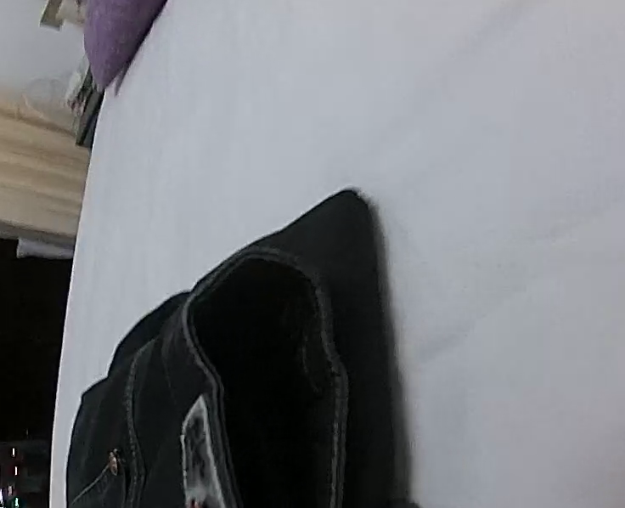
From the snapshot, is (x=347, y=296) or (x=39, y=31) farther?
(x=39, y=31)

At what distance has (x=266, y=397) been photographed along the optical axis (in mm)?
128

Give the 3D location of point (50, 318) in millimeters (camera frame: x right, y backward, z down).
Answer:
(-639, -1175, 136)

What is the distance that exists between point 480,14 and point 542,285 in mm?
92

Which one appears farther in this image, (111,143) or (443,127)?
(111,143)

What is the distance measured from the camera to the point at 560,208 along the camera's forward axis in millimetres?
109

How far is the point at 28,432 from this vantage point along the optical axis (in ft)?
3.705

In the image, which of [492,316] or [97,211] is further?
[97,211]

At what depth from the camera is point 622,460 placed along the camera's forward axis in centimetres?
7.9

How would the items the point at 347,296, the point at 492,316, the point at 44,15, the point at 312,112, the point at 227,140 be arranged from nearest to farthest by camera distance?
the point at 492,316
the point at 347,296
the point at 312,112
the point at 227,140
the point at 44,15

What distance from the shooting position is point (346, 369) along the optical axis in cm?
13.5

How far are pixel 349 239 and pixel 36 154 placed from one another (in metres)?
1.904

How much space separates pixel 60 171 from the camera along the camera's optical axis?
5.746 feet

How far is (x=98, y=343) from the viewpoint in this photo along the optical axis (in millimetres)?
424

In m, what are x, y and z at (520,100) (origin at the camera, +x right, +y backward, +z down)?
(0.053, -0.126, -0.042)

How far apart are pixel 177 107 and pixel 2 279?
99.9 centimetres

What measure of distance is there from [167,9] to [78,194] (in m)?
1.245

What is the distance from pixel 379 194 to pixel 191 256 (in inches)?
5.91

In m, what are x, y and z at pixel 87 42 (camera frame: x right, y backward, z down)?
(-0.373, -0.811, -0.387)

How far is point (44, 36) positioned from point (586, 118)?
2.114 m

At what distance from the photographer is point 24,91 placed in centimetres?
187.3

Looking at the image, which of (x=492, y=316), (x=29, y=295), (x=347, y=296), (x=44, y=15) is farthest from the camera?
(x=44, y=15)

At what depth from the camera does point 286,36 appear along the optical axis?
0.268 m
